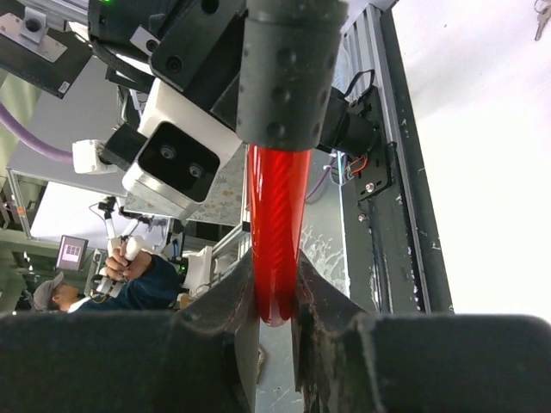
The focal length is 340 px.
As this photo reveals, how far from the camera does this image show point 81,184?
7.114 ft

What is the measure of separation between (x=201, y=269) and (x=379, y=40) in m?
0.793

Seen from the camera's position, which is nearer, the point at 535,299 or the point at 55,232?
the point at 535,299

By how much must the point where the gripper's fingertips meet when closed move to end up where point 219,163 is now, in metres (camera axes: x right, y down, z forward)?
(-0.034, -0.046, 0.052)

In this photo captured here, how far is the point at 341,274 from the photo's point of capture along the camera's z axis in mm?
540

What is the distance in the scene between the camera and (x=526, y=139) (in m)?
0.338

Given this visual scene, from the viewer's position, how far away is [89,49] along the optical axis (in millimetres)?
812

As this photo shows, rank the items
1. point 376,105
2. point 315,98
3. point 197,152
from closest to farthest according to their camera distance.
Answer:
point 315,98 → point 197,152 → point 376,105

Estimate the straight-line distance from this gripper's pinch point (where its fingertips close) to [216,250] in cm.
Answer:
93.7

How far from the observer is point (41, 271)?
3.931 m

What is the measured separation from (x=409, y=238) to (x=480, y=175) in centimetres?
11.5

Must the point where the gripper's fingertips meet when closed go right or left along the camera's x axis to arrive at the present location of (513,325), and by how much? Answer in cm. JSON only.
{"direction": "right", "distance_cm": 2.4}

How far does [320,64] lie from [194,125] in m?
0.141

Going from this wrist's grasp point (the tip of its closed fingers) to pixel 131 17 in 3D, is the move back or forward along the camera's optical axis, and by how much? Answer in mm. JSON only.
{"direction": "forward", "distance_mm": 69}

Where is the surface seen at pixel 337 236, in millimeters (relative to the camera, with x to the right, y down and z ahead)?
(100, 44, 576)

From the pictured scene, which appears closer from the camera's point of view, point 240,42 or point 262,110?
point 262,110

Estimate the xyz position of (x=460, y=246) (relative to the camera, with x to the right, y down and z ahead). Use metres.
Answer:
(0.204, 0.041, 0.376)

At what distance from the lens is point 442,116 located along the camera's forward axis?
1.439ft

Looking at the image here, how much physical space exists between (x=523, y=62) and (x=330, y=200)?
340 millimetres

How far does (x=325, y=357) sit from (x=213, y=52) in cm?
15.0

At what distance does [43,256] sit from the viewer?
3855 millimetres

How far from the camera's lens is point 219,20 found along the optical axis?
0.148m

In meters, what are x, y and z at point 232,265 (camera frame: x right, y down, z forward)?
(-0.138, 0.164, 1.004)

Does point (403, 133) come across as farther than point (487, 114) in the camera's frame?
Yes

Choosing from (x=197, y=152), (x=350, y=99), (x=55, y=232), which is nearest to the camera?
(x=197, y=152)

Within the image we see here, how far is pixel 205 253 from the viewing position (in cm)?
108.8
